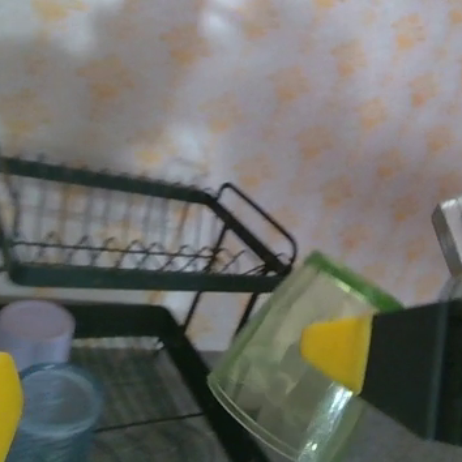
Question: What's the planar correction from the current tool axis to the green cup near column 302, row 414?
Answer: The offset is 1 cm to the right and 14 cm down.

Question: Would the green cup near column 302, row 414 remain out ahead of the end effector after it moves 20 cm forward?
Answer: no

